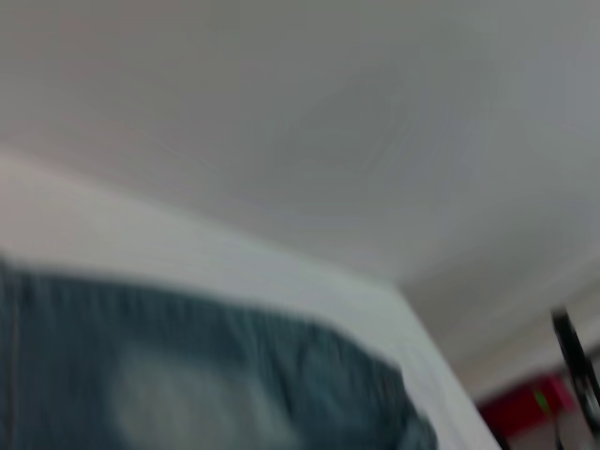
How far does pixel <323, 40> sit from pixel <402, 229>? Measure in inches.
14.9 in.
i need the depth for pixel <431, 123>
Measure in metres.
0.626 m.
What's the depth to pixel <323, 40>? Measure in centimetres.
47.3 cm.
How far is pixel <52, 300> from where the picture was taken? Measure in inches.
13.9 in.
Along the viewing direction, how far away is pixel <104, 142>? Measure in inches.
18.0 in.
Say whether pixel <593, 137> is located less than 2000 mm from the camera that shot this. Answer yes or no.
Yes.
